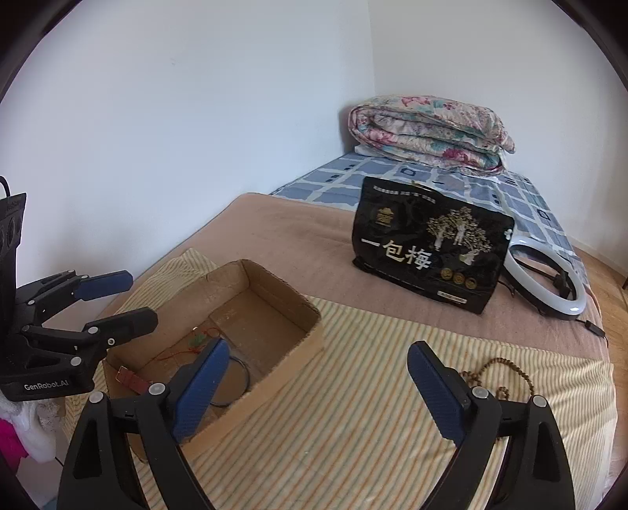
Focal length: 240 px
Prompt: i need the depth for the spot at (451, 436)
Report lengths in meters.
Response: ~0.061 m

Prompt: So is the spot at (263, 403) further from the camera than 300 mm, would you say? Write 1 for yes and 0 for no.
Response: 0

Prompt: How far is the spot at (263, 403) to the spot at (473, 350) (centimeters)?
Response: ~26.8 cm

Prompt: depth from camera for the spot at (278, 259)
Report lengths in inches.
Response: ~17.1 in

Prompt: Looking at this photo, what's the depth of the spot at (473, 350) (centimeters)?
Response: ~25.5 cm

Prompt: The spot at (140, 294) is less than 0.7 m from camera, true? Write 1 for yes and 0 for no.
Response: 1

